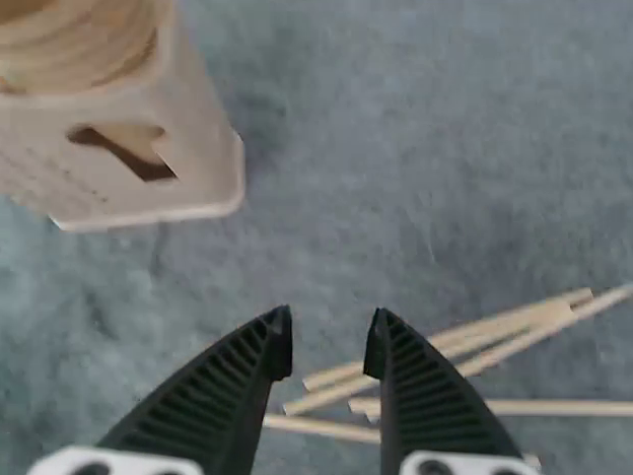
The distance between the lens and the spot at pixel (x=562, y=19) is 14 in.
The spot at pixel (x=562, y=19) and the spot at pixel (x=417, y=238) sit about 8 in from each other.
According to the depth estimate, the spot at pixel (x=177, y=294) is 12 in from the camera.
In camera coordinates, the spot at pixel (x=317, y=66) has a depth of 14 in.
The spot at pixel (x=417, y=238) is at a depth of 12 in.
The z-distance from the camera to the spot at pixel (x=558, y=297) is 11 in.
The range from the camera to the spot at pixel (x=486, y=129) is 13 in.
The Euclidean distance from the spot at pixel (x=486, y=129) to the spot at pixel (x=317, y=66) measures 5 in.
